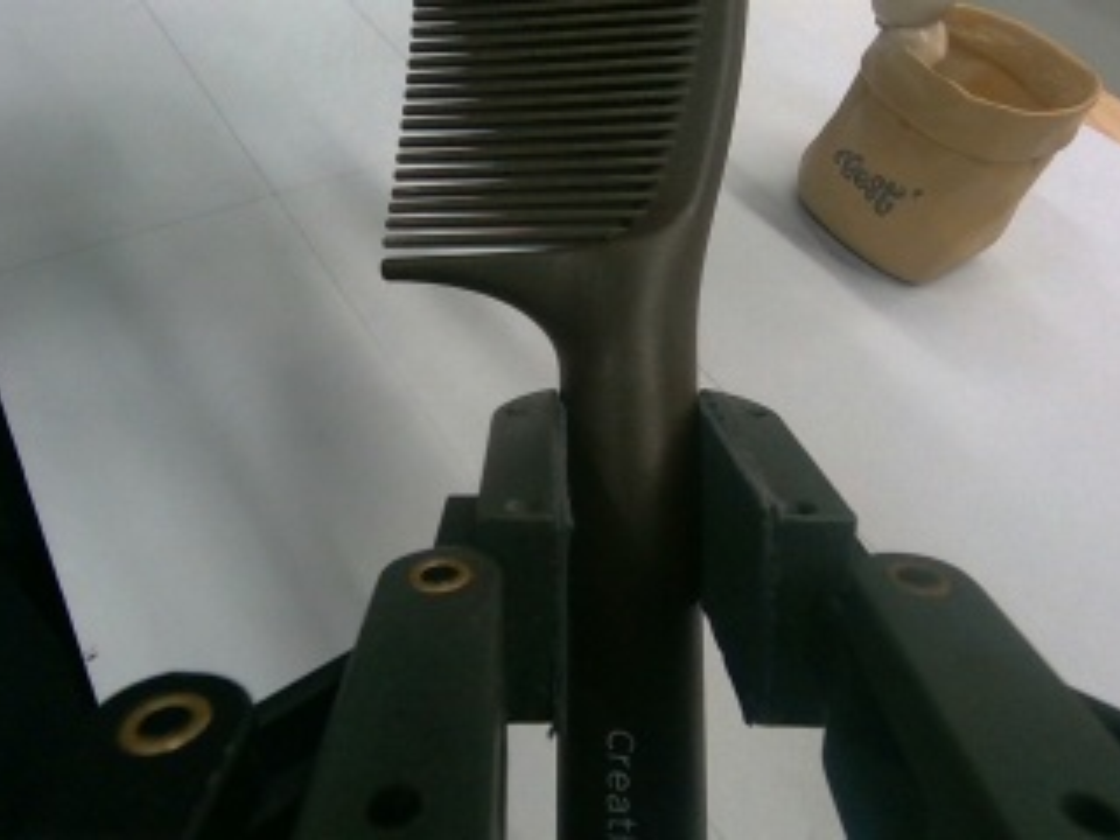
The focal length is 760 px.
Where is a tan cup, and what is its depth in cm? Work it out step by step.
Location: (939, 148)
Edges: (853, 88), (1024, 190)
Size in pixels = √((1024 − 853)² + (190 − 88)²) = 199 px
True size ≈ 7.2 cm
Depth = focal length × true size / size in pixels = 760 × 7.2 / 199 = 27.5 cm
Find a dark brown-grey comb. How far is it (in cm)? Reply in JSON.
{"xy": [617, 211], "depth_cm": 8.8}
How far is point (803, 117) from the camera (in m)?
0.38
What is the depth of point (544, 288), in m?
0.09
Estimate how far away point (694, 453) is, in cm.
9.2
